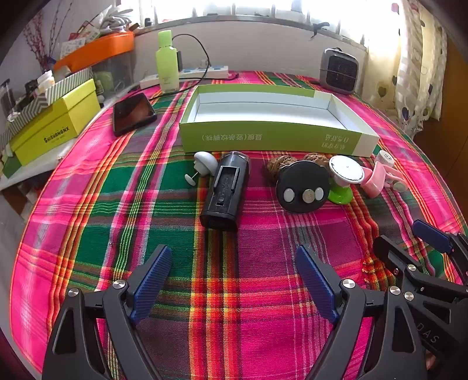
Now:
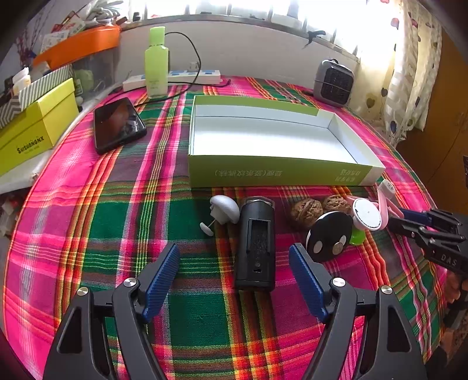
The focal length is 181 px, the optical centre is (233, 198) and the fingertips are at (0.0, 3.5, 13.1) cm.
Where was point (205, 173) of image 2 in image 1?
[193, 138]
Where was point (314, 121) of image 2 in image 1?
[313, 103]
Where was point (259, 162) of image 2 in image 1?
[240, 126]
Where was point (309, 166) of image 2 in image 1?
[290, 129]
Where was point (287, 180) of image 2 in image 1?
[270, 144]
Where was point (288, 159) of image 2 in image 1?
[270, 123]
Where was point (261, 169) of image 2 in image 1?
[242, 133]
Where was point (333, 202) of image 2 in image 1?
[311, 157]
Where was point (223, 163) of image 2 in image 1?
[208, 128]
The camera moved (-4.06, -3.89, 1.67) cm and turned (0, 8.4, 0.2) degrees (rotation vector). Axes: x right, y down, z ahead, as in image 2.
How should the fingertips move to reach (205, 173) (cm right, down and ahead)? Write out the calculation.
In image 1: (193, 138)
Lens distortion: small
Corrected for the turn = (193, 138) rotated by (0, -8.4, -0.2) degrees = (164, 135)
Shift in x = 164 − 205 = -41 px
Pixels from centre = 164 − 233 = -69 px
Depth = (focal length × move right − pixels from centre × move ahead) ÷ shift = (181 × (-4.06) − (-69) × 1.67) ÷ (-41) = (-734.86 − (-115.23)) ÷ (-41) = -619.63 ÷ (-41) = 15.1 cm
Right of the camera = (x − centre x) × depth ÷ focal length = (205 − 233) × 15.1 ÷ 181 = -2.3 cm
Down from the camera = (y − centre y) × depth ÷ focal length = (173 − 198) × 15.1 ÷ 181 = -2.1 cm
From the fingertips = (right, down, depth) − fingertips = (-2.3, -2.1, 15.1) − (0.0, 3.5, 13.1) = (-2.3, -5.6, 2.0) cm
Between the fingers? no
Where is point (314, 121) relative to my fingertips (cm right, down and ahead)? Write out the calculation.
In image 1: (313, 103)
Lens distortion: large, but it mostly cancels out here
Corrected for the turn = (313, 103) rotated by (0, -8.4, -0.2) degrees = (283, 108)
Shift in x = 283 − 314 = -31 px
Pixels from centre = 283 − 233 = 50 px
Depth = (focal length × move right − pixels from centre × move ahead) ÷ shift = (181 × (-4.06) − 50 × 1.67) ÷ (-31) = (-734.86 − 83.5) ÷ (-31) = -818.36 ÷ (-31) = 26.4 cm
Right of the camera ≈ 13.7 cm
Down from the camera ≈ -13.1 cm
From the fingertips = (right, down, depth) − fingertips = (13.7, -13.1, 26.4) − (0.0, 3.5, 13.1) = (13.7, -16.6, 13.3) cm
Between the fingers? no
